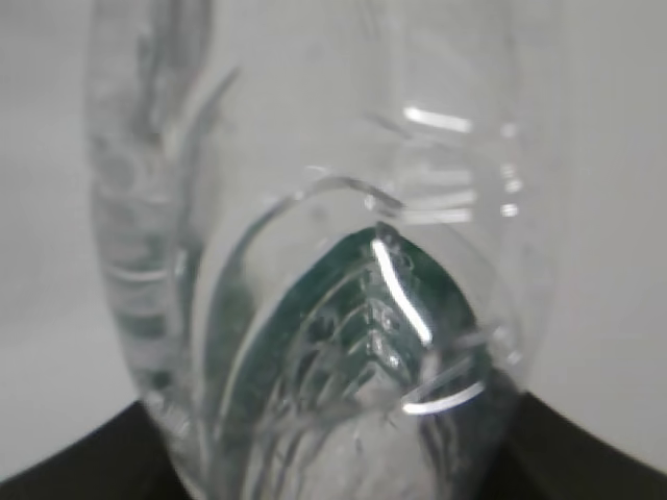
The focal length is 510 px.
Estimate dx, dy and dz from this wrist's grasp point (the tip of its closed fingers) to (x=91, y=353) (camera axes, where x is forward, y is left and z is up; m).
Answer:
(0.152, 0.128, -0.040)

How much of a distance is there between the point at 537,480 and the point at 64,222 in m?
0.234

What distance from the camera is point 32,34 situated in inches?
8.02

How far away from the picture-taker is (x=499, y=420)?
0.078 meters

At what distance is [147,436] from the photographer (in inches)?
2.88

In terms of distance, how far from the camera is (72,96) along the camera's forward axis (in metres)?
0.226

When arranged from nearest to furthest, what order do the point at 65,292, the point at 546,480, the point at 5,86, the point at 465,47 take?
the point at 546,480, the point at 5,86, the point at 65,292, the point at 465,47

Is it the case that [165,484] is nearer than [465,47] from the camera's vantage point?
Yes

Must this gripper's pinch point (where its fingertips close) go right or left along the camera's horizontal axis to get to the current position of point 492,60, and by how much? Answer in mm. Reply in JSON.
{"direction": "right", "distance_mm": 115}

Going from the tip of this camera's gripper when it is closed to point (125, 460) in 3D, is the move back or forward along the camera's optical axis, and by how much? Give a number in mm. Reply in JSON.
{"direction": "back", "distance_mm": 54}

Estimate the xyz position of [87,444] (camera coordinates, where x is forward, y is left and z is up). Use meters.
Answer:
(0.072, 0.035, -0.030)

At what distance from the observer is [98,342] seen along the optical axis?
10.86 inches

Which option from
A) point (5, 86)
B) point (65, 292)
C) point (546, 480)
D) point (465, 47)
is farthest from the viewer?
point (465, 47)

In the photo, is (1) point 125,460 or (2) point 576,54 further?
(2) point 576,54

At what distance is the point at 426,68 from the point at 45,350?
294 millimetres

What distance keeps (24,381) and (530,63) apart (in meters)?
0.373

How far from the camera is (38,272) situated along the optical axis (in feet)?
0.761

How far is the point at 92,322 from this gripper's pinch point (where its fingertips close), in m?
0.195

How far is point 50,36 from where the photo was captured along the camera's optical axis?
211mm

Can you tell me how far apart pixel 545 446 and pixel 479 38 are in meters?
0.357

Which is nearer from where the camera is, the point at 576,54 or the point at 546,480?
the point at 546,480

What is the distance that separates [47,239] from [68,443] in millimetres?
117

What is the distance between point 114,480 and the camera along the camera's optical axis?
0.205 ft

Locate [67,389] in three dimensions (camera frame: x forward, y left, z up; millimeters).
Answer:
(264, 137, -81)

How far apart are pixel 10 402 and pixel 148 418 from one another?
0.663ft

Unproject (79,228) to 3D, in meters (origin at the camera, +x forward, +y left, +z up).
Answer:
(0.247, 0.123, 0.001)

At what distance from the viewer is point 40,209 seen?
0.225 meters
